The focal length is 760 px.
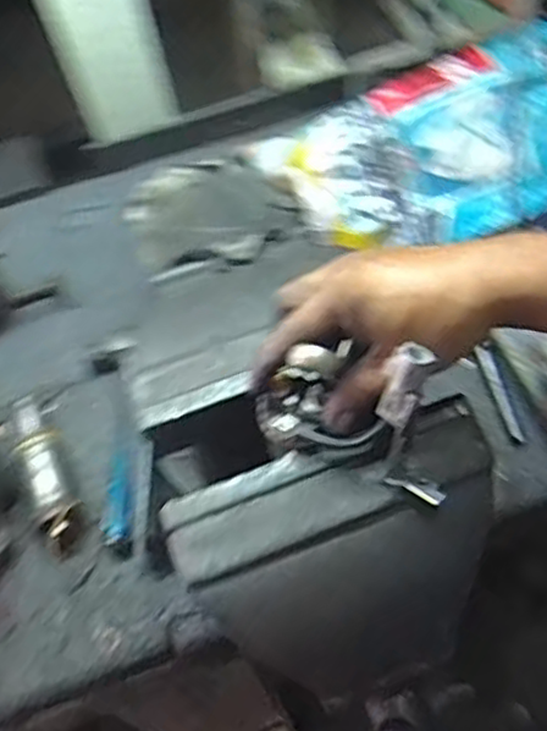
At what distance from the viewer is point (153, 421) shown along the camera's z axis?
49.6 cm

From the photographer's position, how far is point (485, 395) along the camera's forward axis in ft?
2.48

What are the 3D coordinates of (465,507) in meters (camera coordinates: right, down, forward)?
(0.116, 0.082, 0.463)

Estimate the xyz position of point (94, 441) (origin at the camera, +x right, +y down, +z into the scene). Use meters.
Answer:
(-0.181, 0.073, 0.794)

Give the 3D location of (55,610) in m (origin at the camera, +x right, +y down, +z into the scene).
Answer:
(-0.195, 0.215, 0.725)

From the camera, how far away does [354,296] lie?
1.370 ft

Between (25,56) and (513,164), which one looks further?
(25,56)

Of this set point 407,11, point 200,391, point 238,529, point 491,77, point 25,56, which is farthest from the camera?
point 407,11

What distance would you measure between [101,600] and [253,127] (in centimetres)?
60.1

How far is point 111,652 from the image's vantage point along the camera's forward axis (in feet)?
2.29

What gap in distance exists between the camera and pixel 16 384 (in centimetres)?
86.3

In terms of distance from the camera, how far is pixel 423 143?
2.536 ft

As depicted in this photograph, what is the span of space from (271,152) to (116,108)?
0.27 m

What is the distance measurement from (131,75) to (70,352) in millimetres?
390

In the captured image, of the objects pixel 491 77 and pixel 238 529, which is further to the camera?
pixel 491 77

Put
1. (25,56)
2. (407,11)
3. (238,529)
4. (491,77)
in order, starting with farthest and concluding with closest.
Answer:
(407,11), (25,56), (491,77), (238,529)

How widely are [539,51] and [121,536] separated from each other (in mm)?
647

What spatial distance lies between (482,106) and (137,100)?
488 millimetres

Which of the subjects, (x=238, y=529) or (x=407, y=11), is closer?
(x=238, y=529)

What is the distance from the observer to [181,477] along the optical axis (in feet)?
2.39

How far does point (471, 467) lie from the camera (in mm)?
460

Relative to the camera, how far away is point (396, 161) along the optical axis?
2.558ft

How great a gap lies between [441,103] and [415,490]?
48.7 cm
